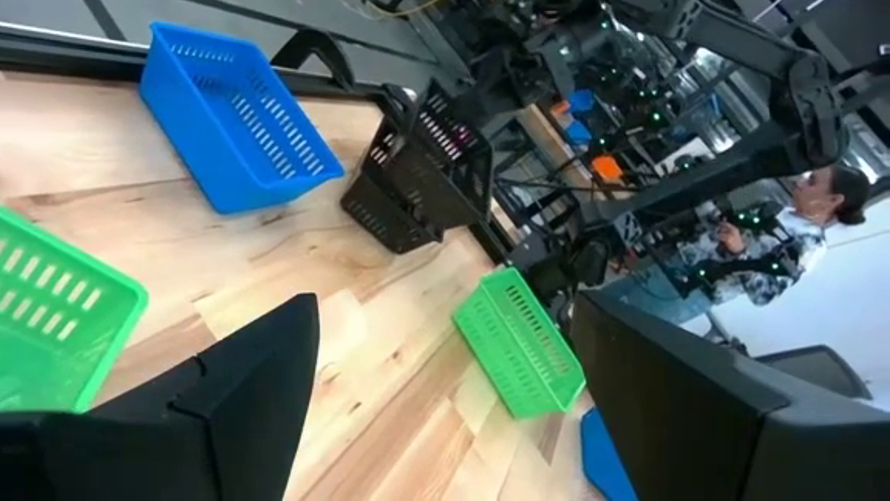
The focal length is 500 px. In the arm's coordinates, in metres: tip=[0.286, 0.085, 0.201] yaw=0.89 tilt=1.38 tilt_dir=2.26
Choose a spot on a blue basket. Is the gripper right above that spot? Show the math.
Blue basket: pixel (201, 115)
Spot straight below the gripper: below the image
Offset right in the image ≈ -0.063 m
Offset up in the image ≈ 0.260 m
Image right, in the arm's axes = (cos(yaw), sin(yaw)) = (cos(0.89), sin(0.89)) = (0.629, 0.777)
Image up, in the arm's axes = (-sin(yaw), cos(yaw)) = (-0.777, 0.629)
Move = offset right × image right + offset up × image up = -0.063 × (0.629, 0.777) + 0.260 × (-0.777, 0.629) = (-0.242, 0.115) m
Goal = tip + move = (0.286, 0.085) + (-0.242, 0.115) = (0.044, 0.200) m
Length of the move = √((-0.242)² + 0.115²) = 0.268 m
Lined up (within 0.02 m)? 0.268 ≥ 0.02, so no
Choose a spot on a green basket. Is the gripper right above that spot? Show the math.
Green basket: pixel (521, 348)
Spot straight below the gripper: below the image
Offset right in the image ≈ 0.300 m
Offset up in the image ≈ 0.261 m
Image right, in the arm's axes = (cos(yaw), sin(yaw)) = (cos(0.89), sin(0.89)) = (0.629, 0.777)
Image up, in the arm's axes = (-sin(yaw), cos(yaw)) = (-0.777, 0.629)
Move = offset right × image right + offset up × image up = 0.300 × (0.629, 0.777) + 0.261 × (-0.777, 0.629) = (-0.014, 0.397) m
Goal = tip + move = (0.286, 0.085) + (-0.014, 0.397) = (0.272, 0.482) m
Length of the move = √((-0.014)² + 0.397²) = 0.397 m
Lined up (within 0.02 m)? 0.397 ≥ 0.02, so no
